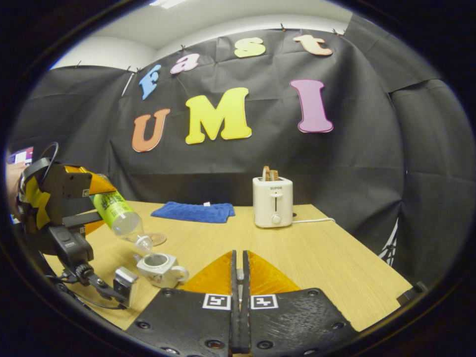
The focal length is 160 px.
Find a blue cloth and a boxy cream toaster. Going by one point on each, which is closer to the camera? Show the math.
Blue cloth: pixel (214, 213), depth ~ 67.1 cm
Boxy cream toaster: pixel (271, 191), depth ~ 49.1 cm
Comparison: 49.1 < 67.1
Closer to the camera: boxy cream toaster
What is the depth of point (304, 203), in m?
0.750
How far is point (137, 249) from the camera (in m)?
0.352
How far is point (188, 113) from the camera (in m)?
0.802
